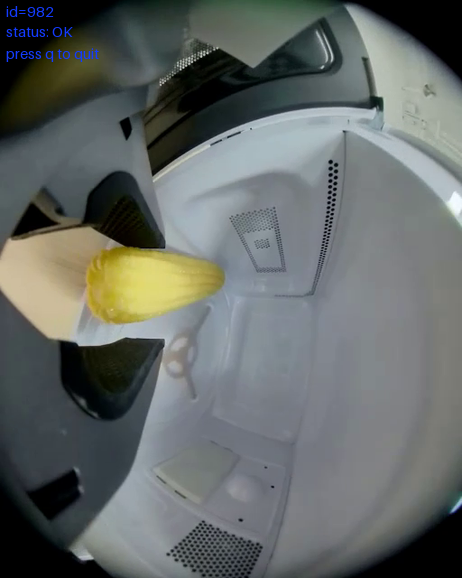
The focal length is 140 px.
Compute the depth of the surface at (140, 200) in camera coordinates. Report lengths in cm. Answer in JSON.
{"result_cm": 5.1}
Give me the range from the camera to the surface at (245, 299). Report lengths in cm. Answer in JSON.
{"result_cm": 31.8}
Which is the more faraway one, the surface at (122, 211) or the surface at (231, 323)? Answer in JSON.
{"result": "surface at (231, 323)"}
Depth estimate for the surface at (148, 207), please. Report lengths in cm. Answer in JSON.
{"result_cm": 5.8}
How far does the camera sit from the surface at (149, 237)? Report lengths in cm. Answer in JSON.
{"result_cm": 7.3}
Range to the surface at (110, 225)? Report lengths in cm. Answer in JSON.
{"result_cm": 5.7}
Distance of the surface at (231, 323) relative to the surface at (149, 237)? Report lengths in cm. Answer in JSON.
{"result_cm": 26.6}
